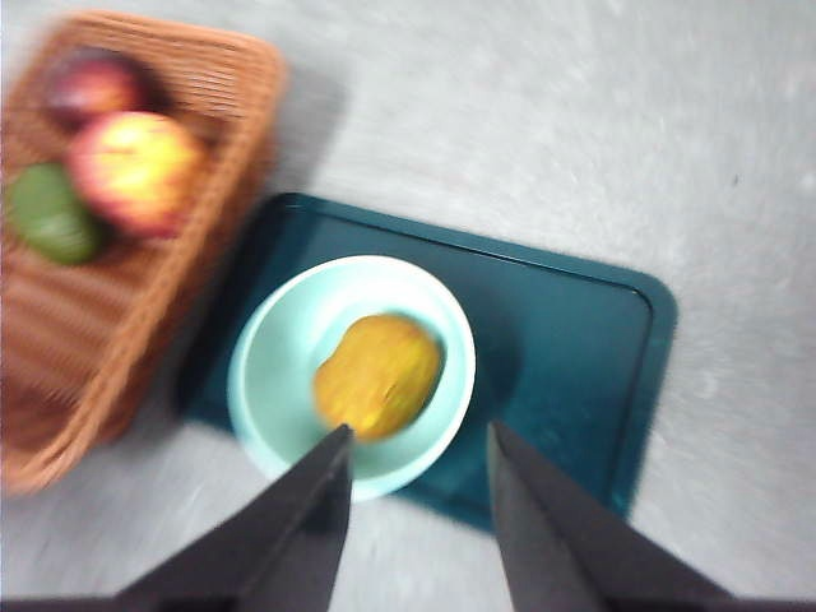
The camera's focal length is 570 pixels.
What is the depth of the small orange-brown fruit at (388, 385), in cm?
29.6
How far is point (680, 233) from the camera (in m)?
0.334
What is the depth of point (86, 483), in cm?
34.3
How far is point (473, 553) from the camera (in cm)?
29.4
